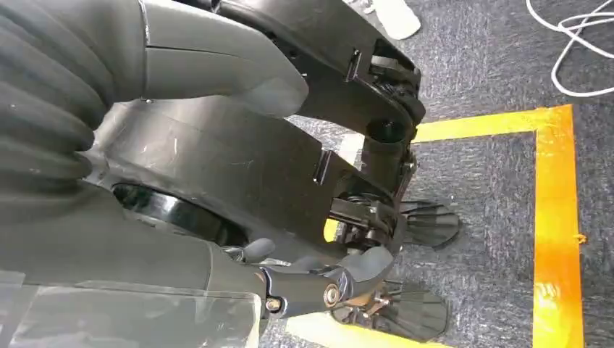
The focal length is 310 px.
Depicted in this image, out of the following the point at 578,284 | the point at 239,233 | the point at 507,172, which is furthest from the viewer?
the point at 507,172

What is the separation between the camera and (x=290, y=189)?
258 millimetres

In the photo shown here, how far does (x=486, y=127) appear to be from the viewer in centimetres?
79.8

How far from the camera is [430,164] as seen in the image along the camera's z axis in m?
0.824

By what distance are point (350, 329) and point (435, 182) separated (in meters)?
0.407

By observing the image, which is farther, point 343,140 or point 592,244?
point 343,140

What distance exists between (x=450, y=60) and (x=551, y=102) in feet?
1.142

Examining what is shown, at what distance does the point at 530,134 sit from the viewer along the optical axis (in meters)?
0.726

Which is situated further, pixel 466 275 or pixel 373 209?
pixel 466 275

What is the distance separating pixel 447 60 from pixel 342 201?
0.928 metres

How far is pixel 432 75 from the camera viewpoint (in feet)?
3.301

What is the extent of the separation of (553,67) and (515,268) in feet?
1.782

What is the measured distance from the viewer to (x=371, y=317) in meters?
0.664

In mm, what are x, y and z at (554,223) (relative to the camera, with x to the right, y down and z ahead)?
(479, 92, 601)

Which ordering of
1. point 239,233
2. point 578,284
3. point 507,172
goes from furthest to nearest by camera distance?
1. point 507,172
2. point 578,284
3. point 239,233

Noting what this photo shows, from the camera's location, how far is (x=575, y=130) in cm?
67.7

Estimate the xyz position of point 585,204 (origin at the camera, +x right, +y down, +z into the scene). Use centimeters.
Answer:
(52.9, 5.5, 59.0)

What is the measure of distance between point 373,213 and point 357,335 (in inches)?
19.70

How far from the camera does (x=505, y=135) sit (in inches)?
29.88

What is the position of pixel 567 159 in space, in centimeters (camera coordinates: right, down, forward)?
(54.8, -3.6, 65.3)

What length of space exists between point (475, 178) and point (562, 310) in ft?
1.015

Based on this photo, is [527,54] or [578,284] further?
[527,54]

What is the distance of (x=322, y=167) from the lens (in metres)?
0.281
